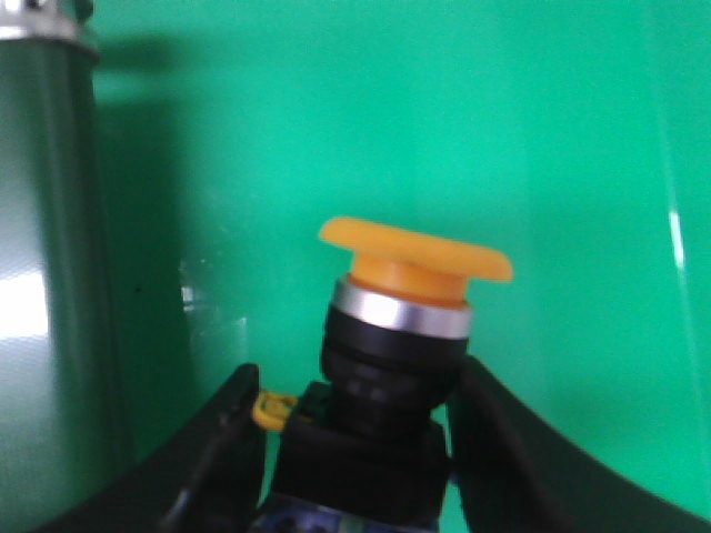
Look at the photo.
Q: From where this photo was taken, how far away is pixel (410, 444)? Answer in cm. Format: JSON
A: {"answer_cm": 8.2}
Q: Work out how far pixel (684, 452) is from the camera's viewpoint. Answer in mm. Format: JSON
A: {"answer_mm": 193}
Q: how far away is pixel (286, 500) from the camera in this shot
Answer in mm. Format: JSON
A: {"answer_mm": 68}
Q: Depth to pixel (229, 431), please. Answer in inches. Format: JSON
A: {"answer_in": 3.8}
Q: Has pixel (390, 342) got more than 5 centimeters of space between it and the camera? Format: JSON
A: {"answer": true}
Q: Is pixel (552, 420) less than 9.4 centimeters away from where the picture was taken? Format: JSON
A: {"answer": false}
